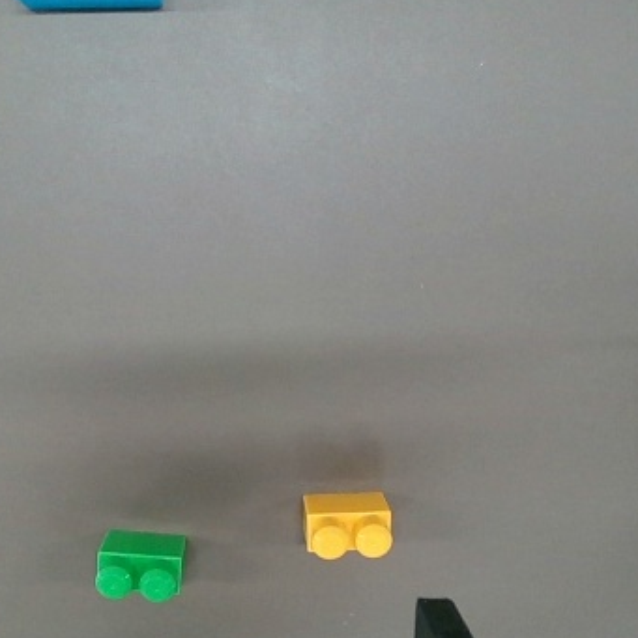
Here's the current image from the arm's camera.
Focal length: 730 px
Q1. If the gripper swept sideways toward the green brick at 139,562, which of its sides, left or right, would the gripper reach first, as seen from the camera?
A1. right

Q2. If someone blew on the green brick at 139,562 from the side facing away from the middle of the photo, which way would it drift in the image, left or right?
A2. right

